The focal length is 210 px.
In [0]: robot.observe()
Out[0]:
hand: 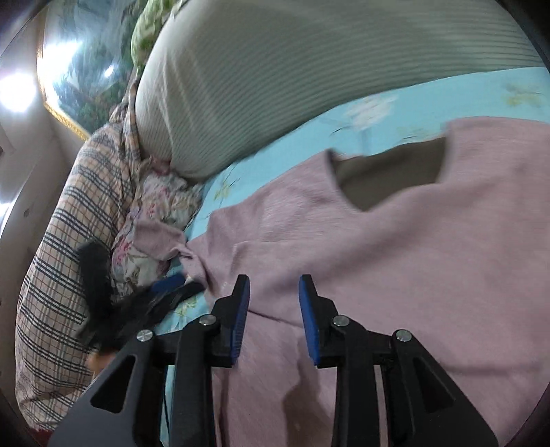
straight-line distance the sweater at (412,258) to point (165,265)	23.2 inches.
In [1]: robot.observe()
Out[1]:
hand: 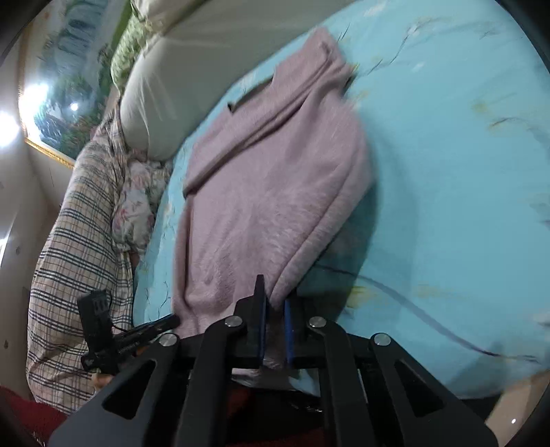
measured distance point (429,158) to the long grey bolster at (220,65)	24.1 inches.
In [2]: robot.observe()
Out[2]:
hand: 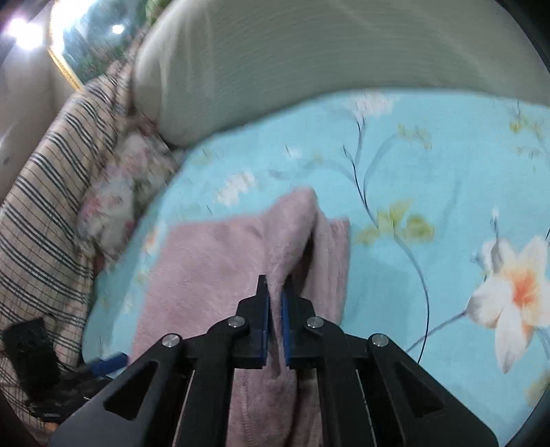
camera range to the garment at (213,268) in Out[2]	7.1 inches.
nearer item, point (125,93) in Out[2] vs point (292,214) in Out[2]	Point (292,214) in Out[2].
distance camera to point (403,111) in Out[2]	7.9 inches.
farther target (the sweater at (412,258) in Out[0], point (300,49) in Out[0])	Point (300,49) in Out[0].
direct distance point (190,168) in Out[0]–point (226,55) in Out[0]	13.9 inches.
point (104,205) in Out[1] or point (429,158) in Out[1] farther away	Point (104,205) in Out[1].
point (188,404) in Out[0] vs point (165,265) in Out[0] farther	Point (165,265) in Out[0].
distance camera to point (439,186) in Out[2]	5.5 inches.
